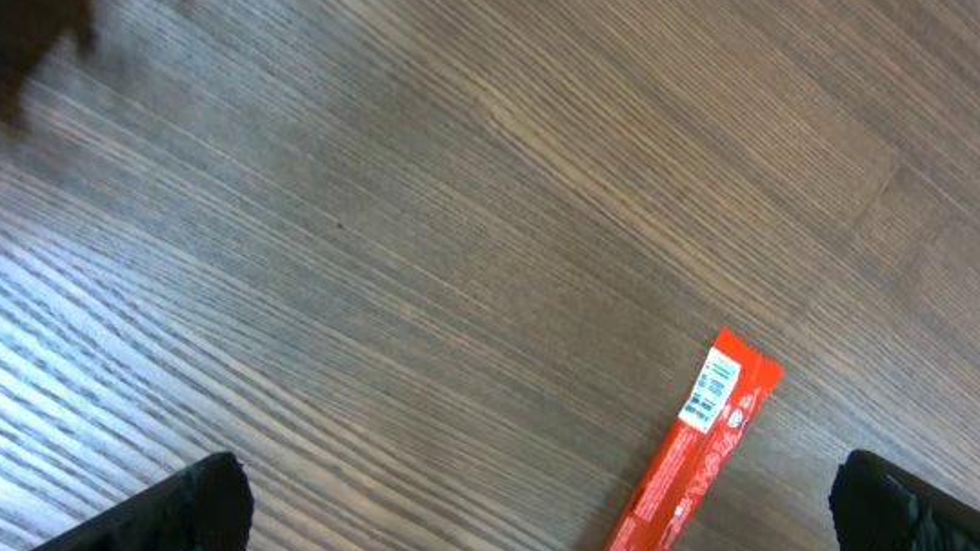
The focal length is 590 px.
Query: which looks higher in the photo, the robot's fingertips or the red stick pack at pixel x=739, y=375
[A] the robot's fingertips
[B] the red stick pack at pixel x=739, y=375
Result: [B]
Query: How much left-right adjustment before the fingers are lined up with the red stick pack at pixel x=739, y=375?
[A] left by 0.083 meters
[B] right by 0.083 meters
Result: [B]
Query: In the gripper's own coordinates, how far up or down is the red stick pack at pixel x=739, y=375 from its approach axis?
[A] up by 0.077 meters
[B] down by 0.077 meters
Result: [B]
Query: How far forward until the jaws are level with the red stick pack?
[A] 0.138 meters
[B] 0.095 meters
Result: [A]
